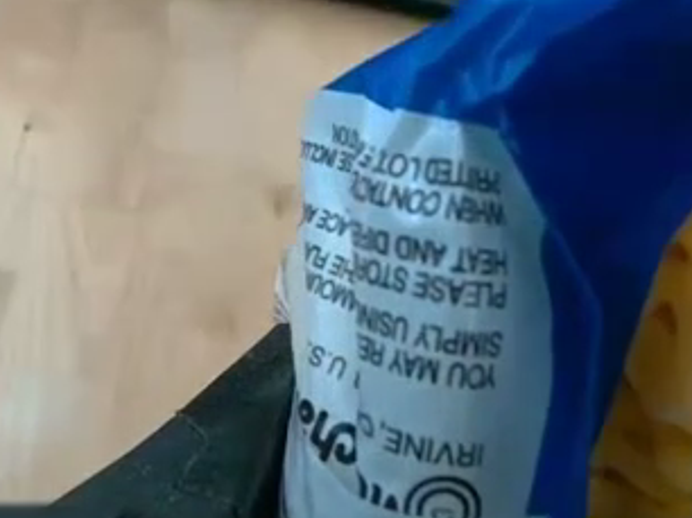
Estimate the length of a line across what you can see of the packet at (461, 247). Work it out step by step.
Physical span ≈ 3.4 cm
Edges: (303, 177), (636, 325)
Apparent span = √((636 - 303)² + (325 - 177)²) = 364 px
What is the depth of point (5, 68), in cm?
38.6
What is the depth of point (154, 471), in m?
0.065
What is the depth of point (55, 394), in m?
0.271
